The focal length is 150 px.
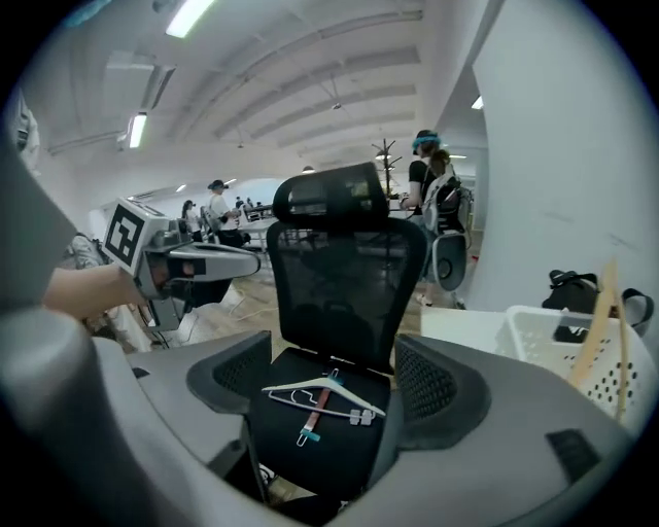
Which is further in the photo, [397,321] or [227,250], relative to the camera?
[397,321]

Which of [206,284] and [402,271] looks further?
[402,271]

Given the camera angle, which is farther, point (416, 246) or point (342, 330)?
point (342, 330)

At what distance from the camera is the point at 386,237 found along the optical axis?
0.400m

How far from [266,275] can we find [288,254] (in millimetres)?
2106

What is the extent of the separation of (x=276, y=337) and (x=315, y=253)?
3.841 ft

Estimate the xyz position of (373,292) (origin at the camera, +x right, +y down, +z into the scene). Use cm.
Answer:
(12.5, 10.0, 44.6)

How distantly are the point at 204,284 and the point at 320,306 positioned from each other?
0.392 m

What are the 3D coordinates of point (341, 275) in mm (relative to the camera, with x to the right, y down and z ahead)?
(32, 51, 479)

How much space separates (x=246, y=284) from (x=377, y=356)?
223.6cm

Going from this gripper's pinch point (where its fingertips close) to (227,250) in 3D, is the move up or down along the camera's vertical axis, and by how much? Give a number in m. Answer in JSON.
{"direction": "up", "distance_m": 0.064}

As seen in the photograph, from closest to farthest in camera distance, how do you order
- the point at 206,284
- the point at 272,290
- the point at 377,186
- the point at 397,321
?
the point at 206,284, the point at 377,186, the point at 397,321, the point at 272,290

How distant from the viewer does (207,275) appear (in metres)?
0.154

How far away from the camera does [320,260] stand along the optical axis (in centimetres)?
50.0

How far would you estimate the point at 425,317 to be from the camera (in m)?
0.403

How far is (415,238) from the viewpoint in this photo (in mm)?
363

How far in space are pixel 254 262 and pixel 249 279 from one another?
96.94 inches

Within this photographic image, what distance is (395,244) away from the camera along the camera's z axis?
0.393 meters

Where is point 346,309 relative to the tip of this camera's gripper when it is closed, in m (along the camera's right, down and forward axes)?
(0.057, 0.110, 0.384)

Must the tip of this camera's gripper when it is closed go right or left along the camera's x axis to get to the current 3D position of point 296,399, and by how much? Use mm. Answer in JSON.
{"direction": "left", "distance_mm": 121}

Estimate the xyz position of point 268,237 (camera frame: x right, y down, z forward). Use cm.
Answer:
(-23.9, -8.3, 57.2)

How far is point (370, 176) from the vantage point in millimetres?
350

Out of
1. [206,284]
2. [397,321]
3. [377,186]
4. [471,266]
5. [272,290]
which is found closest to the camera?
[206,284]

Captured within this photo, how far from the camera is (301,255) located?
1.726ft

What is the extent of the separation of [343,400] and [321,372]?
0.149 m

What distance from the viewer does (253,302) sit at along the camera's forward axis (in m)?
1.794

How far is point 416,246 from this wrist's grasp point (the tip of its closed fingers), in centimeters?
35.2
